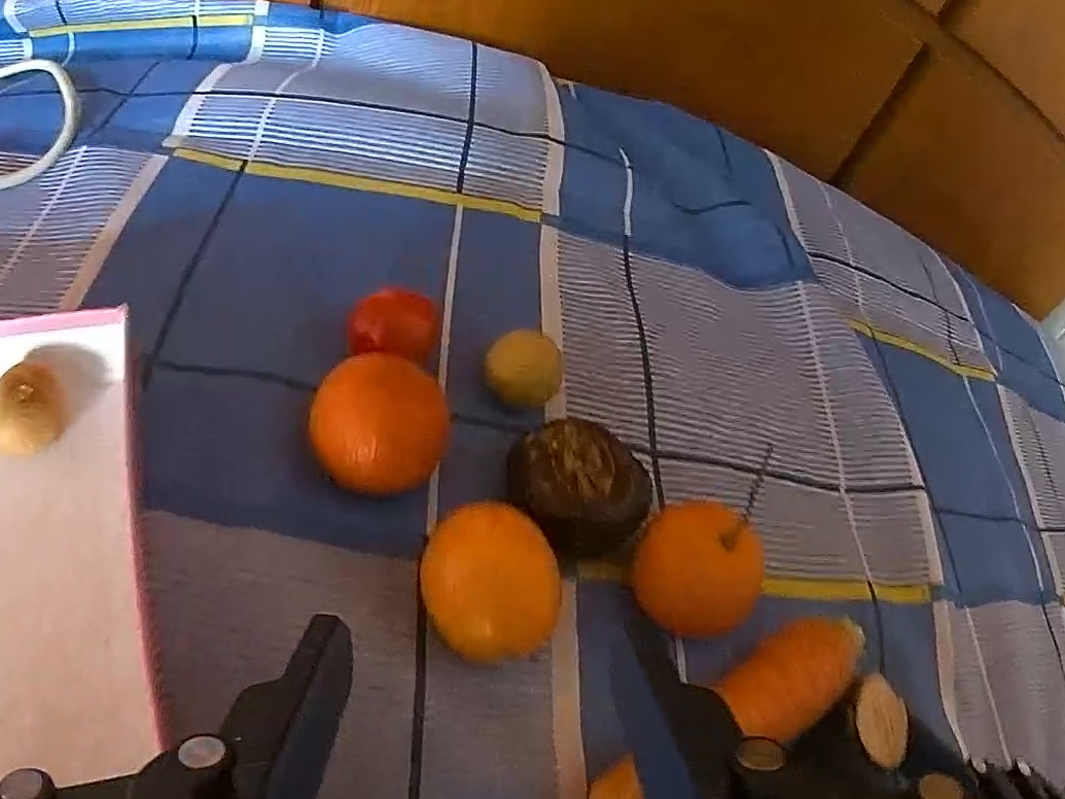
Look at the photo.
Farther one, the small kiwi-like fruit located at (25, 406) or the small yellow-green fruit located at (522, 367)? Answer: The small yellow-green fruit
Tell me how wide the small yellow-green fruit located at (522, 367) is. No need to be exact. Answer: 1 inch
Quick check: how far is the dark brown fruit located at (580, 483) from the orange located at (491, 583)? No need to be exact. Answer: 2 inches
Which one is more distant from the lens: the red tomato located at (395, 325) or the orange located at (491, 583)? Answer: The red tomato
